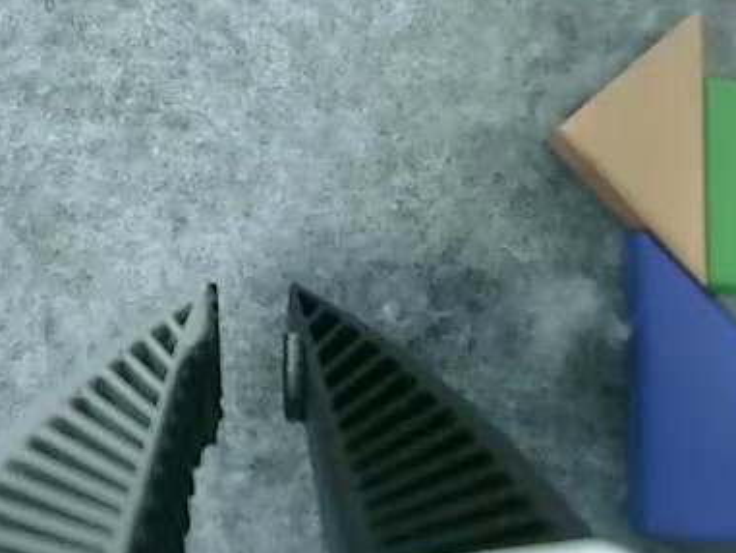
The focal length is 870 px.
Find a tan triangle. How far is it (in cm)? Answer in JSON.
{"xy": [651, 140], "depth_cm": 14.6}
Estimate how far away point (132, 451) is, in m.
0.097
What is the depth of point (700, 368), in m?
0.138
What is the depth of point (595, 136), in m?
0.146
